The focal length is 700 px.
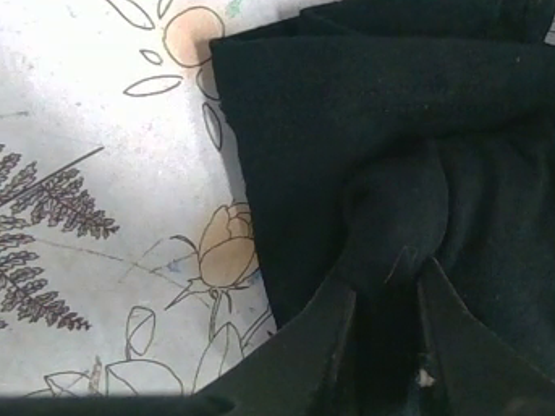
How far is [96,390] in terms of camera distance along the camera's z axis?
147 millimetres

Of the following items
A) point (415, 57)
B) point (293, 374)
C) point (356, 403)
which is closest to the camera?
point (293, 374)

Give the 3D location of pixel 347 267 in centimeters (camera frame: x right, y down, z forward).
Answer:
(1.3, 1.1, 12.9)

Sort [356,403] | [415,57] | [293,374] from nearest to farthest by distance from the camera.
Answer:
[293,374] < [356,403] < [415,57]

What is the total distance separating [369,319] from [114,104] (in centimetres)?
6.3

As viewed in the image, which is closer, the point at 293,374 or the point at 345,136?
the point at 293,374

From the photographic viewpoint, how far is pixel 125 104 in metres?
0.14

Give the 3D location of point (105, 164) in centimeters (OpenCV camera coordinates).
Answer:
(-3.2, -0.8, 13.9)

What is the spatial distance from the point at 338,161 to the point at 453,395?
0.236 feet

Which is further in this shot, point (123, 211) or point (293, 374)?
point (123, 211)

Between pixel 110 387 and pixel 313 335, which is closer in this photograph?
pixel 313 335

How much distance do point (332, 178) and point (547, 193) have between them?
0.05 metres

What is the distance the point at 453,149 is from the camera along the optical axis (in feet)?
0.46

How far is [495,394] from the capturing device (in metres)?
0.08

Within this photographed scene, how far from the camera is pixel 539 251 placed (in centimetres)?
14.4

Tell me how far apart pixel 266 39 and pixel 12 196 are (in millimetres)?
54

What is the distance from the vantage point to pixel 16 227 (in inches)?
5.32

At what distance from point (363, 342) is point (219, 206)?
0.04 m

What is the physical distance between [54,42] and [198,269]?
52 mm

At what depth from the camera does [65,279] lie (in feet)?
0.46

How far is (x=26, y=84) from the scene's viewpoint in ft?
0.43

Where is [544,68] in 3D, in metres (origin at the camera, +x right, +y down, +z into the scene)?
(0.061, -0.032, 0.151)

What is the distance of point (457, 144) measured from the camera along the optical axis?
0.466ft
